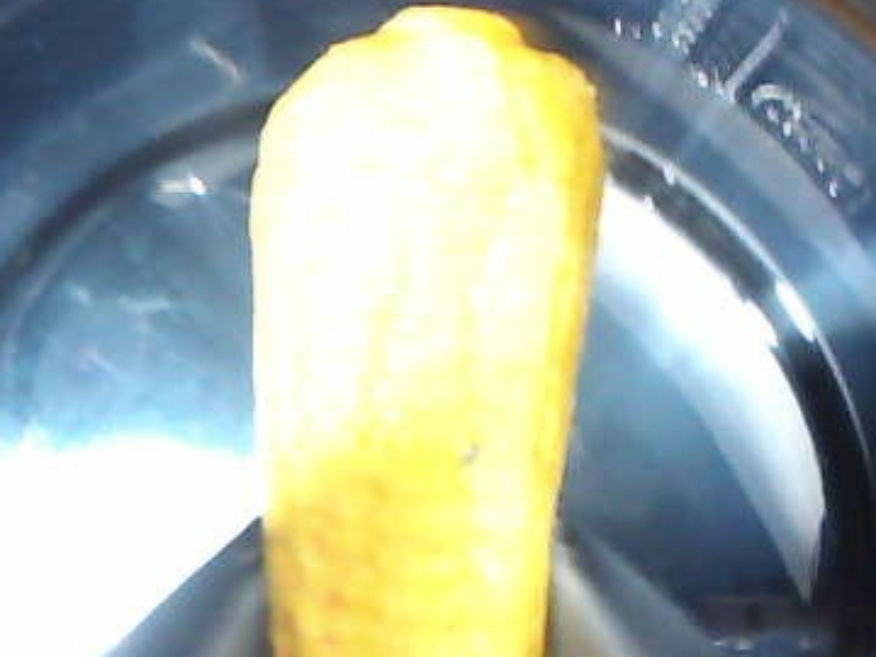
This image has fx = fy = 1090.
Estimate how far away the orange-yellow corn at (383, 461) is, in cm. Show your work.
True span ≈ 3.1 cm
Endpoints: (259, 461), (565, 461)
Span in pixels = 565 − 259 = 306 px
Depth = focal length × true span ÷ span in pixels = 1090 × 3.1 ÷ 306 = 11.0 cm
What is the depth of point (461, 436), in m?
0.11
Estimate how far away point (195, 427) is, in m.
0.17
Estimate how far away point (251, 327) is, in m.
0.17
